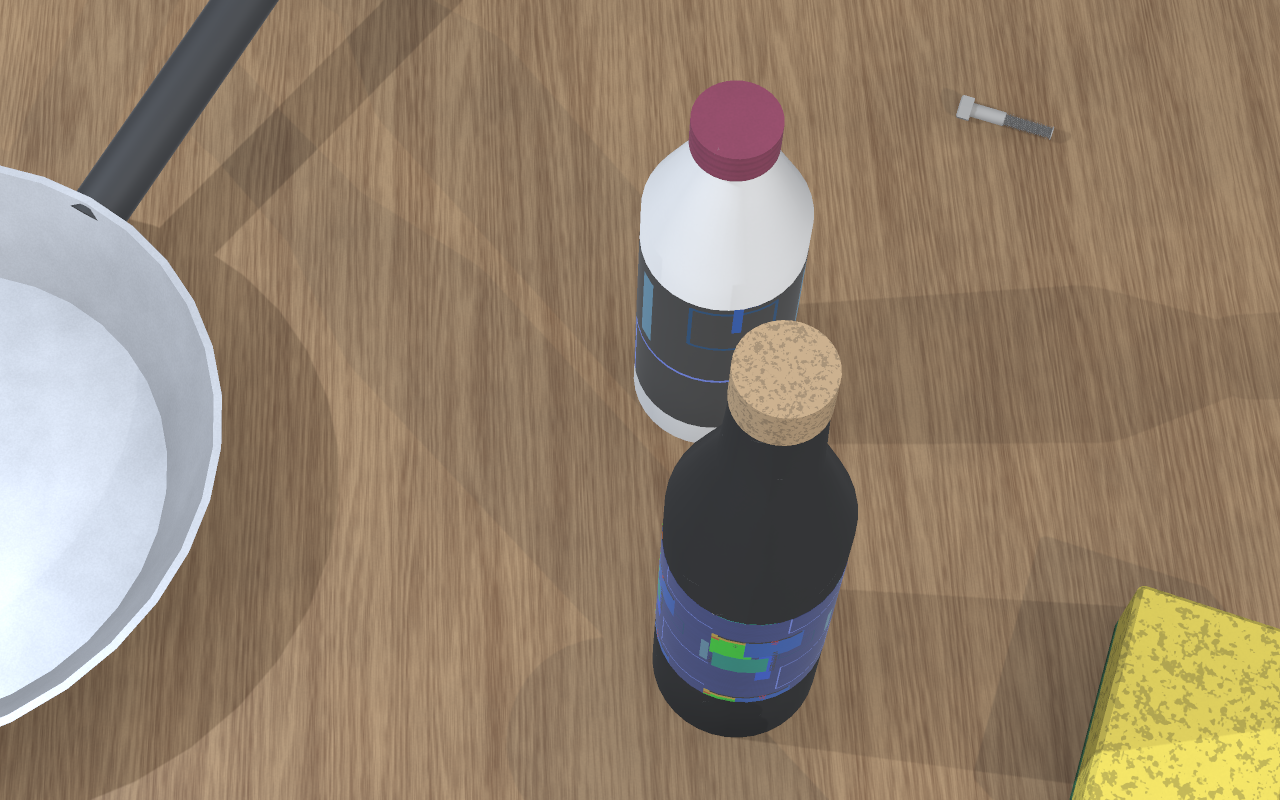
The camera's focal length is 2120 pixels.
Q: farther from camera: the bottle at pixel [716, 254] or the bolt at pixel [999, 117]?
A: The bolt.
Q: Need depth of the point at [212, 86] from the camera. Use inches. Roughly is fine.
A: 33 inches.
Q: Work out how far the point at [1186, 625] is from the camera's viewpoint. Use inches. Roughly is fine.
A: 29 inches.
Q: please estimate depth for the point at [640, 305]
Use inches. Roughly is fine.
A: 30 inches.
Q: Tell me the distance from the viewpoint to the point at [1267, 287]. Use inches. Roughly is fine.
A: 34 inches.
Q: Which is farther from the spot the photo was taken from, the point at [722, 345] or the point at [748, 354]?
A: The point at [722, 345].
Q: How far away from the viewer does the point at [813, 262] sit? Use inches. Roughly is fine.
A: 34 inches.
Q: how far is the point at [1186, 625] from the point at [813, 262] in real life
Use inches. Roughly is fine.
A: 8 inches.
